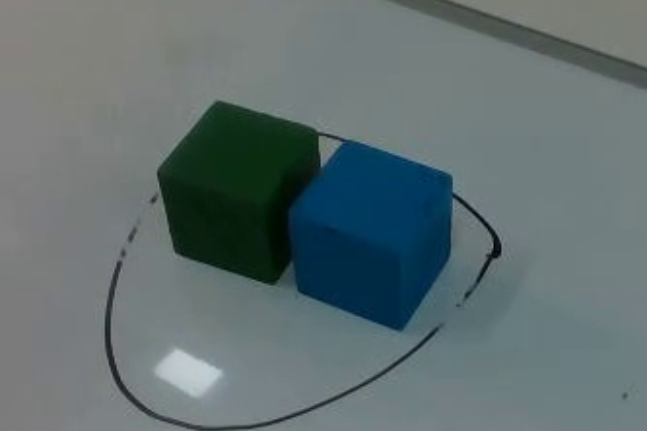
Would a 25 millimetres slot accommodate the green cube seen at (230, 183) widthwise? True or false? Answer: False.
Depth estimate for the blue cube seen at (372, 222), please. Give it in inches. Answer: Roughly 18.0 inches from the viewpoint.
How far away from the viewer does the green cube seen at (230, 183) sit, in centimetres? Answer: Its depth is about 47.2 centimetres.
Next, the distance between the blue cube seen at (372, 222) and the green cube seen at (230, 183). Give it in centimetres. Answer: 6.1 centimetres or so.
